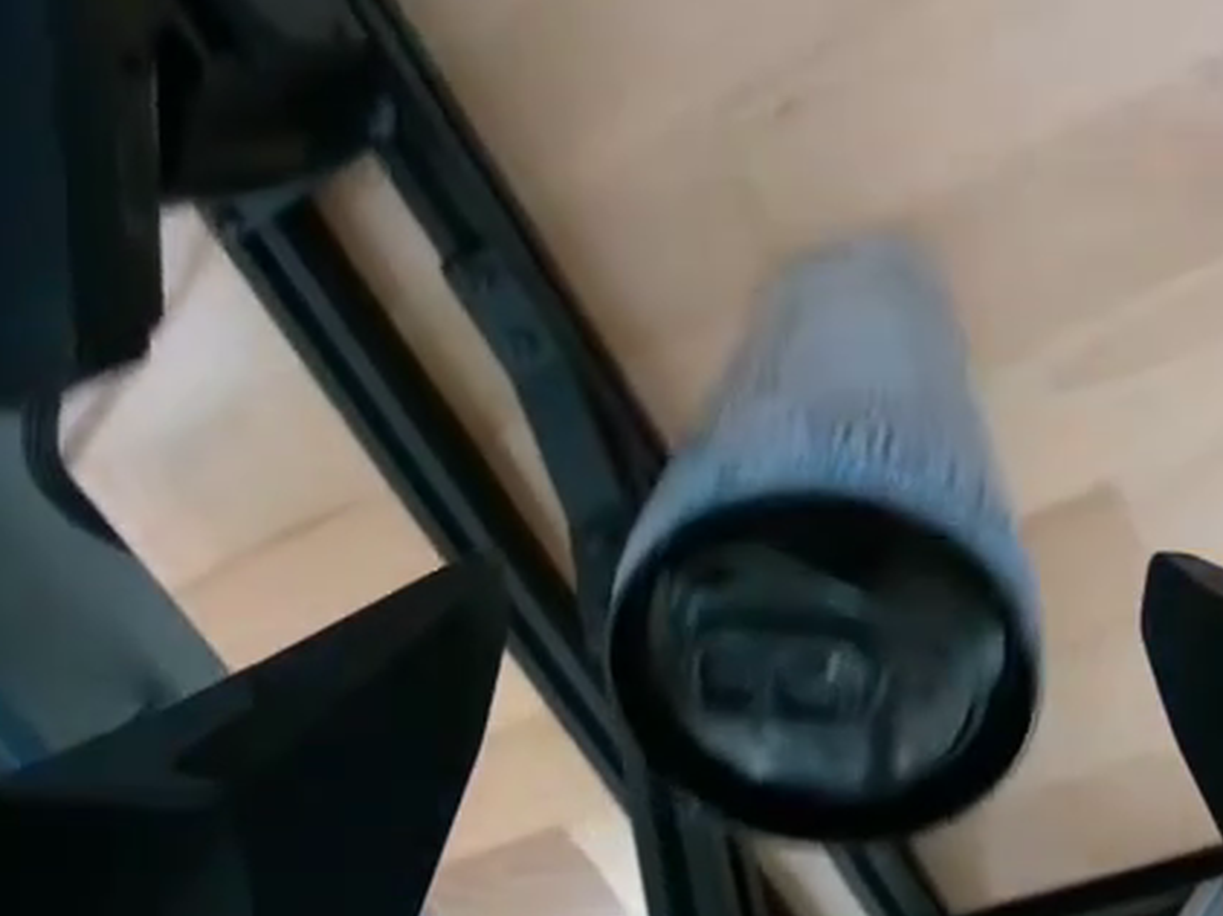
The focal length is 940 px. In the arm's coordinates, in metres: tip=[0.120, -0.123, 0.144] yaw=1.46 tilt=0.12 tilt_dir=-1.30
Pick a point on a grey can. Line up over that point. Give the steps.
Grey can: at (821, 479)
Going straight down, the gripper lands at: (814, 531)
Offset right in the picture: about 0.000 m
Offset up in the picture: about 0.007 m
Picture right, in the arm's axes = (cos(yaw), sin(yaw)) = (cos(1.46), sin(1.46)) = (0.111, 0.994)
Picture up, in the arm's axes = (-sin(yaw), cos(yaw)) = (-0.994, 0.111)
Move = offset right * picture right + offset up * picture up = 0.000 * (0.111, 0.994) + 0.007 * (-0.994, 0.111) = (-0.007, 0.001) m
New position = tip + move = (0.120, -0.123) + (-0.007, 0.001) = (0.113, -0.122) m
Length of the move = sqrt((-0.007)^2 + 0.001^2) = 0.007 m
Already lined up (within 0.02 m)? 0.007 < 0.02, so yes
